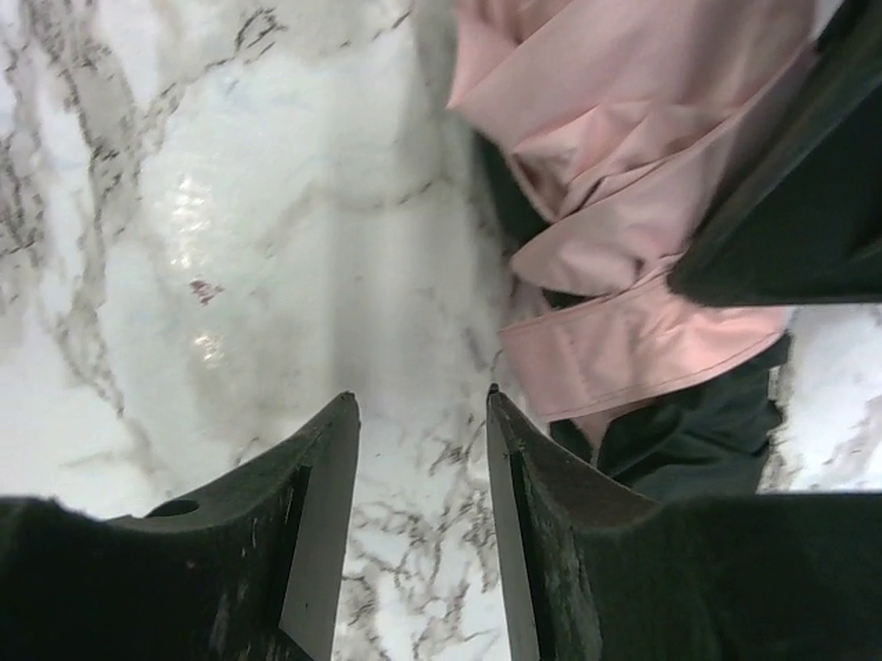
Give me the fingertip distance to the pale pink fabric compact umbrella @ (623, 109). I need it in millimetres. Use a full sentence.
From the fingertips, the distance to the pale pink fabric compact umbrella @ (623, 109) comes to 88 mm.
